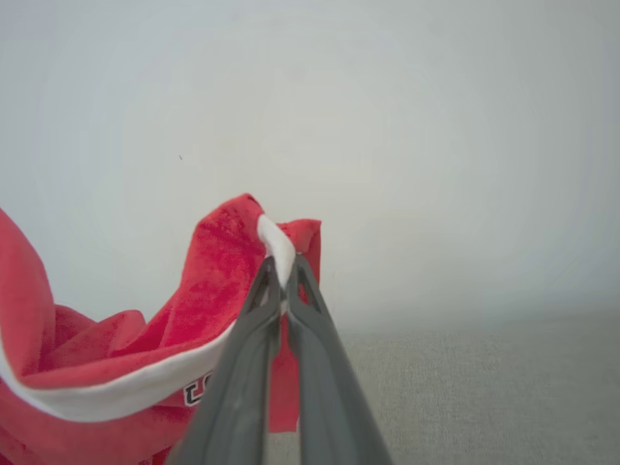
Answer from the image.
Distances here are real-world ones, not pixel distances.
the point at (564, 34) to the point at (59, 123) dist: 692 mm
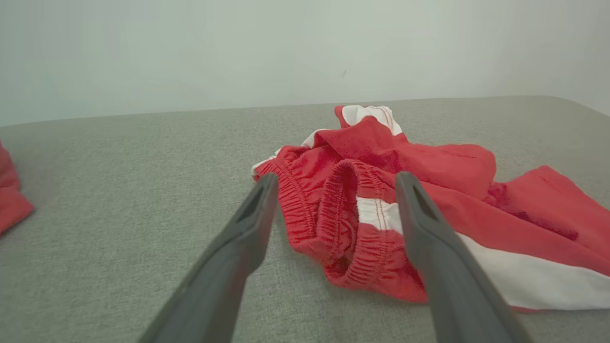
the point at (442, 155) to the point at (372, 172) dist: 69 mm
